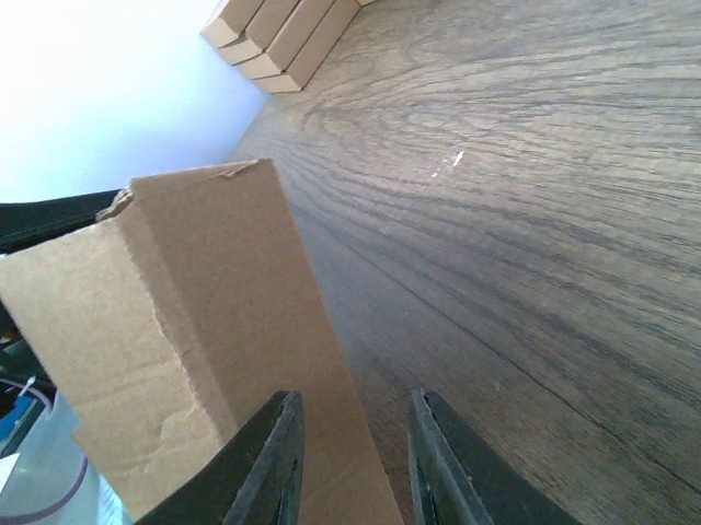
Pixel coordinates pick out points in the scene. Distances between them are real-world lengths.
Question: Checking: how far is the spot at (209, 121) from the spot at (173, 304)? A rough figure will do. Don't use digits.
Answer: sixty-nine centimetres

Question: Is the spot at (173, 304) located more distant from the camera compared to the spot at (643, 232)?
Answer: nope

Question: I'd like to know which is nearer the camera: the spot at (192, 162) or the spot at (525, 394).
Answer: the spot at (525, 394)

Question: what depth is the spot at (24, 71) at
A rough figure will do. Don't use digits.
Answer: fifty-nine centimetres

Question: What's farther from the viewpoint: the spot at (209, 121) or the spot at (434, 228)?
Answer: the spot at (209, 121)

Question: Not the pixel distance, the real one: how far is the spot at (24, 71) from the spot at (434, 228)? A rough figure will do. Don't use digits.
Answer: sixty-five centimetres

